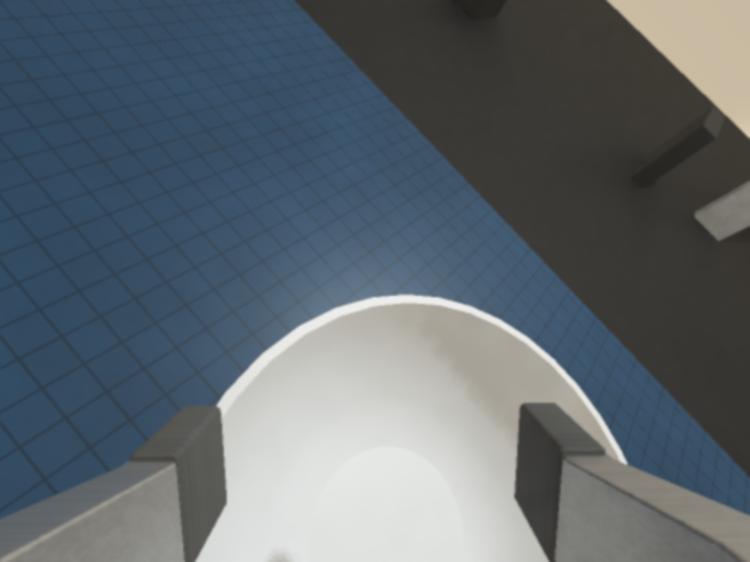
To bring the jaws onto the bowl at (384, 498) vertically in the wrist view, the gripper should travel 57 mm down.
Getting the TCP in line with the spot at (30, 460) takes 107 mm left and 22 mm down.
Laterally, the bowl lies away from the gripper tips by 5 mm right.
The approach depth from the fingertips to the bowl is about 60 mm.
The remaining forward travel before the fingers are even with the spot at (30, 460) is 35 mm.
